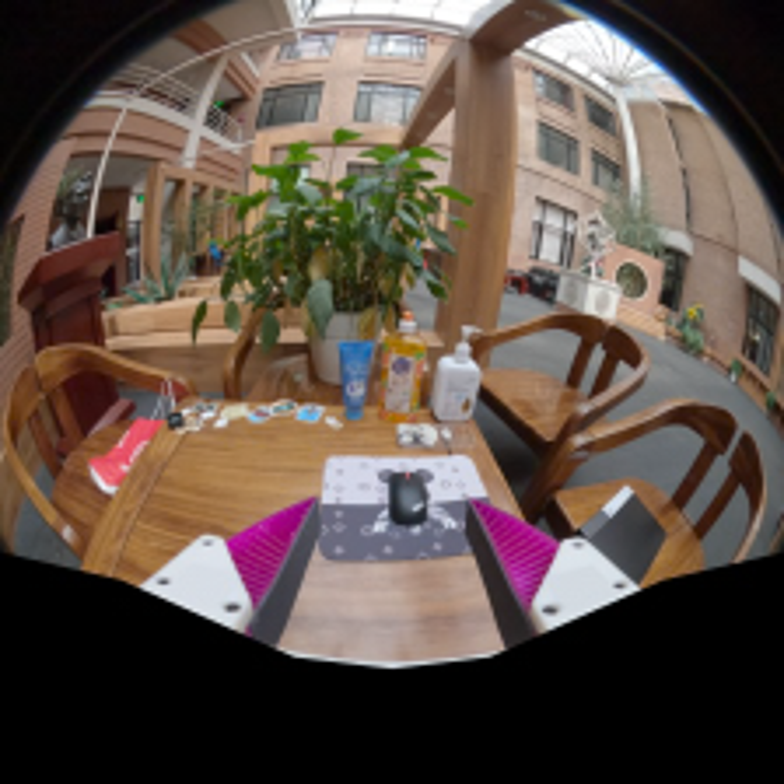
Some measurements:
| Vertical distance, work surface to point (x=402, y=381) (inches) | 3.5 |
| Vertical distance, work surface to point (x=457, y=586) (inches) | 0.0 |
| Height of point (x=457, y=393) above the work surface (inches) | 2.6 |
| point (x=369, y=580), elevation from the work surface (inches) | 0.0 |
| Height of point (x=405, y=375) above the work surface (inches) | 4.1 |
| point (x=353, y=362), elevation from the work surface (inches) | 4.6 |
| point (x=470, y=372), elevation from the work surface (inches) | 4.6 |
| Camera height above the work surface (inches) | 14.0 |
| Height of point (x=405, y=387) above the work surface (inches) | 3.0 |
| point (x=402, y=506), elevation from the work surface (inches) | 1.0 |
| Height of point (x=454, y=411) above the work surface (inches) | 0.9 |
